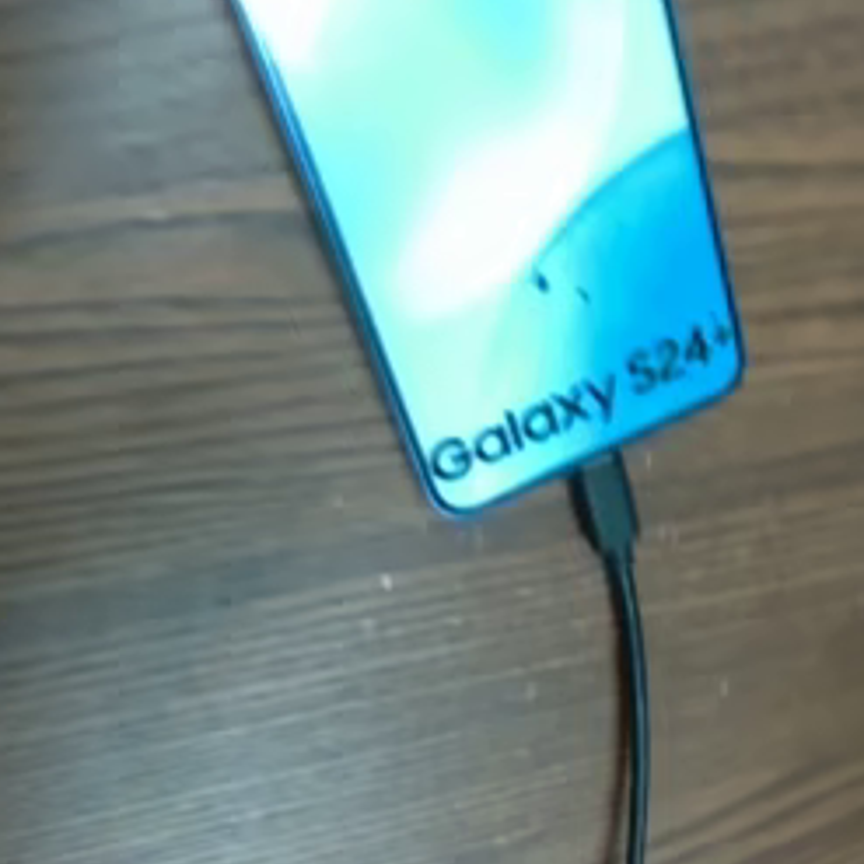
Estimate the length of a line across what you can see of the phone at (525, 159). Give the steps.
Actual size ≈ 7.4 cm
Edge pixels: (326, 237), (685, 98)
Size in pixels = √((685 - 326)² + (237 - 98)²) = 385 px
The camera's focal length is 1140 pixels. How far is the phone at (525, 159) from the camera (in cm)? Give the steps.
Distance from the camera = focal length · actual size / size in pixels = 1140 · 7.4 / 385 = 21.9 cm
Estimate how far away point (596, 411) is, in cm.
23.6
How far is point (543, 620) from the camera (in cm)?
26.4
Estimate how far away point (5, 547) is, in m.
0.216
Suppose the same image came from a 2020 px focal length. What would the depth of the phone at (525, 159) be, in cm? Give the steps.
Distance from the camera = focal length · actual size / size in pixels = 2020 · 7.4 / 385 = 38.8 cm
